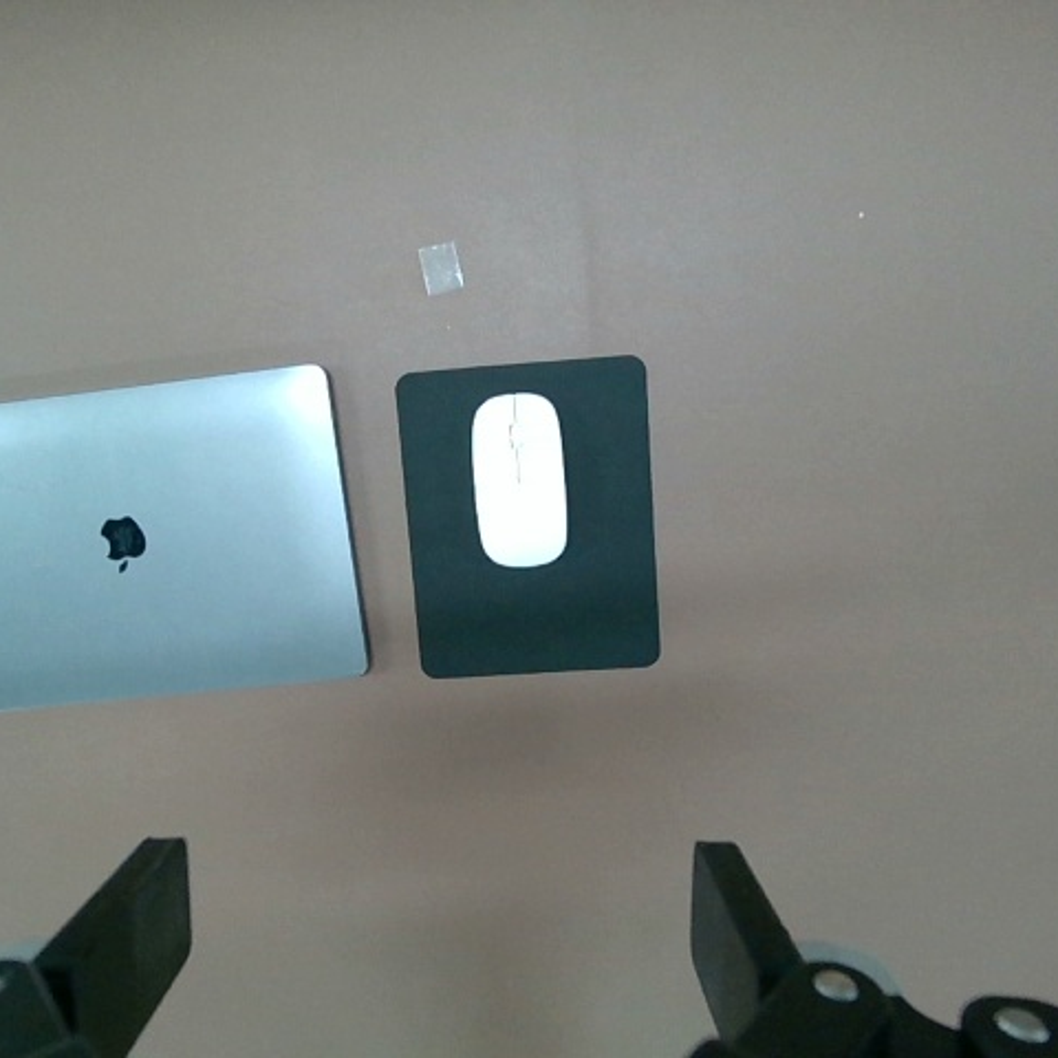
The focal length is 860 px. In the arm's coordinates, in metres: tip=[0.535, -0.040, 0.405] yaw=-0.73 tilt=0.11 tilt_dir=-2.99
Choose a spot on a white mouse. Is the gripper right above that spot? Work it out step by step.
White mouse: pixel (516, 439)
Spot straight below the gripper: (525, 523)
Offset right in the image ≈ -0.005 m
Offset up in the image ≈ 0.056 m
Image right, in the arm's axes = (cos(yaw), sin(yaw)) = (cos(-0.73), sin(-0.73)) = (0.745, -0.667)
Image up, in the arm's axes = (-sin(yaw), cos(yaw)) = (0.667, 0.745)
Move = offset right * image right + offset up * image up = -0.005 * (0.745, -0.667) + 0.056 * (0.667, 0.745) = (0.034, 0.045) m
Target = tip + move = (0.535, -0.040) + (0.034, 0.045) = (0.569, 0.005) m
Distance to move = sqrt(0.034^2 + 0.045^2) = 0.056 m
Lined up (within 0.02 m)? 0.056 >= 0.02, so no
